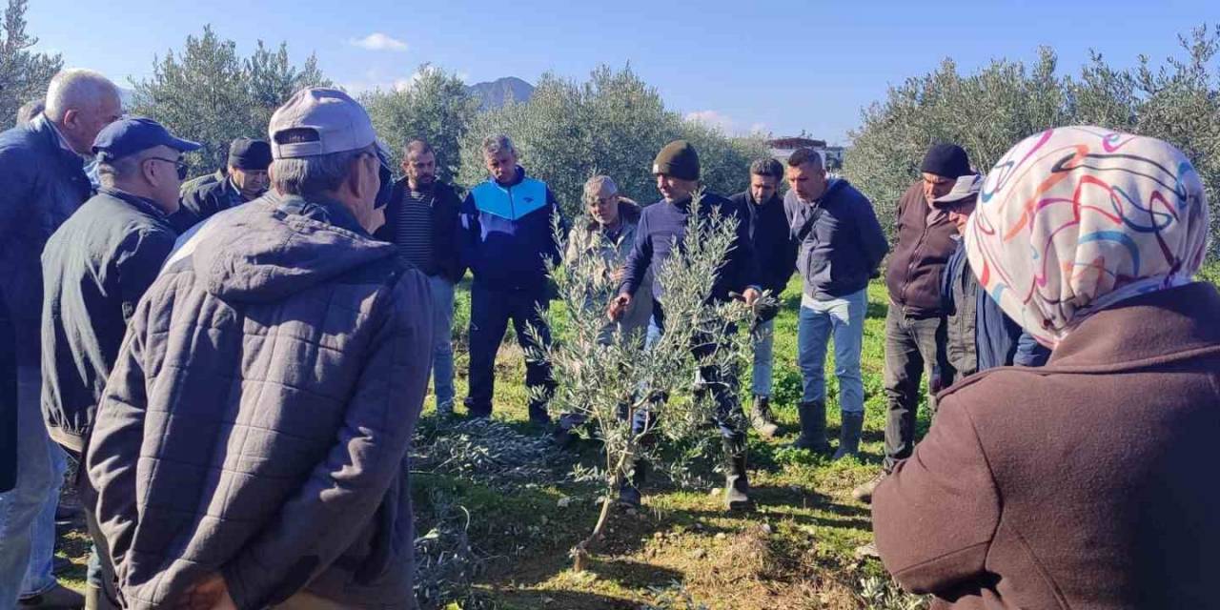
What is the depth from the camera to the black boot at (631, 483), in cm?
504.3
